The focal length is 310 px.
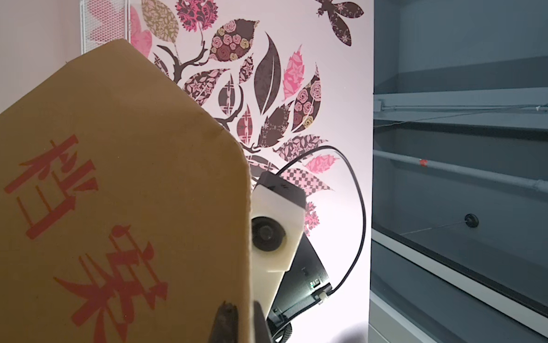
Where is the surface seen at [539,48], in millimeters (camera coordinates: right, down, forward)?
(1752, -780, 2282)

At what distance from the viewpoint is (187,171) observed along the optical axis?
129mm

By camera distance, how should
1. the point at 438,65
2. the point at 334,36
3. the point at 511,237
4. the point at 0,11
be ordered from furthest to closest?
1. the point at 438,65
2. the point at 511,237
3. the point at 334,36
4. the point at 0,11

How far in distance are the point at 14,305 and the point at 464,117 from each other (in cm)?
270.7

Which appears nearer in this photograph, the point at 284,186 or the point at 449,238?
the point at 284,186

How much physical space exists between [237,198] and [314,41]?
69.3cm

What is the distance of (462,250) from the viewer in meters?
2.935

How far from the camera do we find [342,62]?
77.6 centimetres

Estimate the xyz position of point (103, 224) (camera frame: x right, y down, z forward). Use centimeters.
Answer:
(-6.9, 2.0, 11.9)

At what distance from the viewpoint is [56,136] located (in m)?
0.142

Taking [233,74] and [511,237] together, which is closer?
[233,74]

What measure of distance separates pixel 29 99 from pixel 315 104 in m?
0.658

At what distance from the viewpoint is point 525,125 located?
204.8cm

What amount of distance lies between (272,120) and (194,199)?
61.0 centimetres

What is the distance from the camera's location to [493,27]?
2506 mm

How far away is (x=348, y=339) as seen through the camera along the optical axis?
35.67 inches

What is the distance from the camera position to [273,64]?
2.294 feet

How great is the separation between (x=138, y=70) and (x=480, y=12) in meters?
3.124

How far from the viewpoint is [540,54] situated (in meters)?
2.280

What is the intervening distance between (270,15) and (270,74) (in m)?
0.123

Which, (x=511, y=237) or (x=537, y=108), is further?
(x=511, y=237)

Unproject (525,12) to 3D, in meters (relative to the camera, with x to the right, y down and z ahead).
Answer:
(1.709, -1.037, 2.316)

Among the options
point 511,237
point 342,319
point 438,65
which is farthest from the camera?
point 438,65
